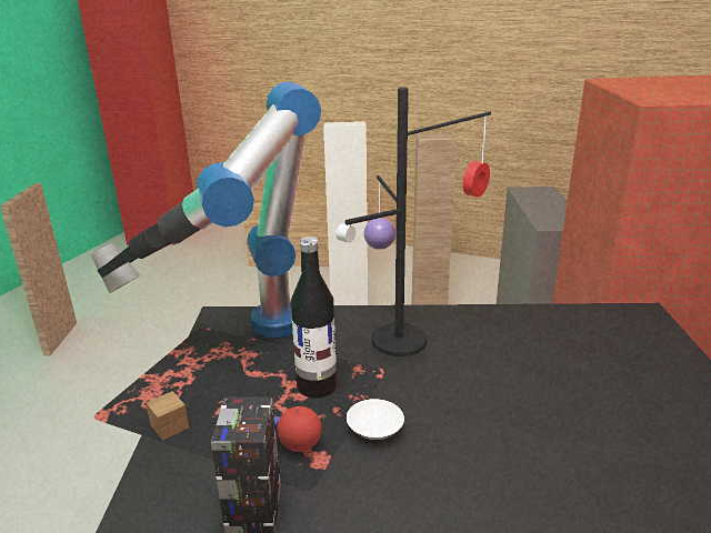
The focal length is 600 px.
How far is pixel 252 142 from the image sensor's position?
1.045 metres

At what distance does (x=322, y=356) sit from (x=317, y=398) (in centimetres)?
8.9

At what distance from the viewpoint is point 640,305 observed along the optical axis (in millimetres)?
1392

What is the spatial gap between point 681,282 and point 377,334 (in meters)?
0.911

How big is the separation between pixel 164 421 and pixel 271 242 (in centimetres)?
39.8

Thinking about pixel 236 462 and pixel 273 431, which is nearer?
pixel 236 462

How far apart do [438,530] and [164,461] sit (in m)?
0.443

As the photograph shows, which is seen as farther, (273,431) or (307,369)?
(307,369)

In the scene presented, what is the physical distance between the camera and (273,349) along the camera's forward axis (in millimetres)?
1251

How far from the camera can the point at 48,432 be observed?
222.7 cm

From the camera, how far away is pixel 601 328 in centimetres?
131.0

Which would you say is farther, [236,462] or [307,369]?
[307,369]

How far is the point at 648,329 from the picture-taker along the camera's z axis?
130.4 cm

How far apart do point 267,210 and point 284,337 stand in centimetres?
28.3

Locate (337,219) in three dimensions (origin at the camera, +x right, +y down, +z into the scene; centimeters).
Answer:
(-7.8, -19.6, 249.5)

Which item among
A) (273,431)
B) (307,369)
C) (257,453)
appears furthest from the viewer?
(307,369)

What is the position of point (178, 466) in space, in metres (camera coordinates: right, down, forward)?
(-0.284, 0.321, 0.951)

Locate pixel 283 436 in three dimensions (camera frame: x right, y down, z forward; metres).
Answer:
(-0.115, 0.271, 0.952)

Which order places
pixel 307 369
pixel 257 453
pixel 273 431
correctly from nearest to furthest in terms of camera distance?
pixel 257 453 < pixel 273 431 < pixel 307 369

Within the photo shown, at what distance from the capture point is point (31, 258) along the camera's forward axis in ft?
8.317

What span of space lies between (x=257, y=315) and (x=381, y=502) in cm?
54.5

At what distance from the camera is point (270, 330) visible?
1276 millimetres

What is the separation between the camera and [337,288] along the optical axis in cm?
263.7
